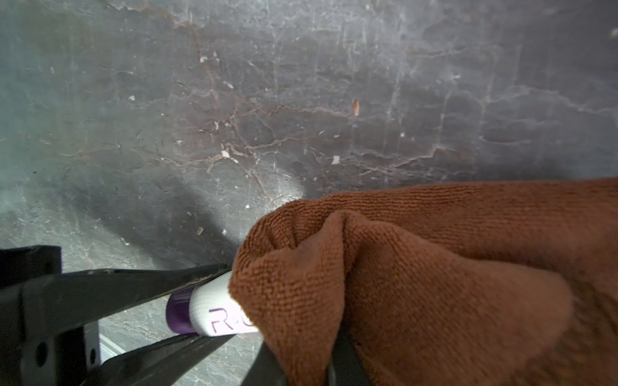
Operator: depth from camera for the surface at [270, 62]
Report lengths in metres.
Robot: 0.109 metres.
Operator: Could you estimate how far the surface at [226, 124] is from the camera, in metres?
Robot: 0.123 metres.
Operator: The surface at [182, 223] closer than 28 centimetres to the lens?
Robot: Yep.
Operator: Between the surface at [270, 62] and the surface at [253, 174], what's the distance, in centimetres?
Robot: 5.6 centimetres.
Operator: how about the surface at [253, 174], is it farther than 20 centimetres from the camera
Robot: Nope.
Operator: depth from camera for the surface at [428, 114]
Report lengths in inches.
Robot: 3.7 inches.
